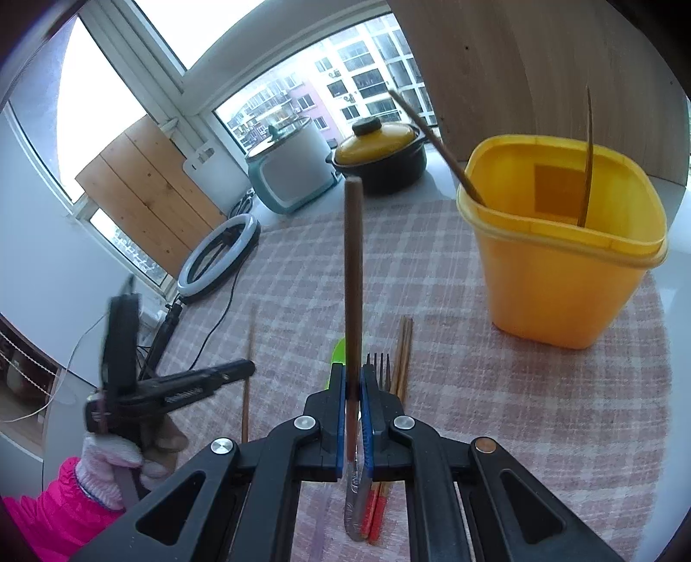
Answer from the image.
Q: Along the camera's depth axis, how much farther is the spot at 173,121 than the spot at 286,340?
A) 16.4 cm B) 27.0 cm
A: A
Q: Please estimate how far the spot at 144,242 lies from the spot at 173,121.
A) 35.6 cm B) 6.2 cm C) 19.9 cm D) 11.1 cm
A: A
Q: Find the distance between the spot at 557,371 and the spot at 565,384. Give it in cm.
A: 1.4 cm
Q: Is the spot at 144,242 nearer the camera than the spot at 574,293 is?
A) Yes B) No
A: B
Q: How far is it from the spot at 574,293 over to the spot at 199,104?
A) 81.1 cm B) 167.0 cm
A: A
